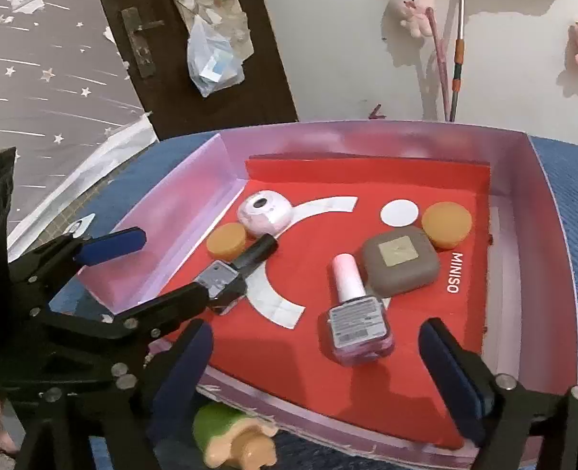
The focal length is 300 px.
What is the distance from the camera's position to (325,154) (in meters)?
0.277

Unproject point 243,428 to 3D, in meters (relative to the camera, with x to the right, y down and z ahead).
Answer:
(-0.024, 0.093, 0.119)

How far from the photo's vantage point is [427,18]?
0.779 m

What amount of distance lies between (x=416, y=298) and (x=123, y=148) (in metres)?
0.817

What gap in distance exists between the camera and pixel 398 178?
0.250m

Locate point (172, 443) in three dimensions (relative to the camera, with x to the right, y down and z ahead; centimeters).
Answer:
(-8.1, 13.6, 14.7)

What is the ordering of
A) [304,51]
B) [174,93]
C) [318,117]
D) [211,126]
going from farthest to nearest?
[318,117], [304,51], [211,126], [174,93]

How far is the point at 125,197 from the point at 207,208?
0.811 feet

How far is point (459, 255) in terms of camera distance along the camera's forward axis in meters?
0.184

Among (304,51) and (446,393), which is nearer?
(446,393)

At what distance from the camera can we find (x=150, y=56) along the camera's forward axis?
75.1cm

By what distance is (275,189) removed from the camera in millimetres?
318

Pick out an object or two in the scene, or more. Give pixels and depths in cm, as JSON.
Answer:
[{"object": "grey case", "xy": [400, 262], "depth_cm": 17.8}, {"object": "pink-capped bottle", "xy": [357, 317], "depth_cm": 15.8}]

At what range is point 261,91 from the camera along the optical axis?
1.245 meters

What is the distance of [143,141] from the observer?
0.759 meters

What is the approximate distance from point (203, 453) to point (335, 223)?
20.2 cm

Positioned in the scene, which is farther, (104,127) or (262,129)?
(104,127)

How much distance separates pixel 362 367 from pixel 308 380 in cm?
3.2
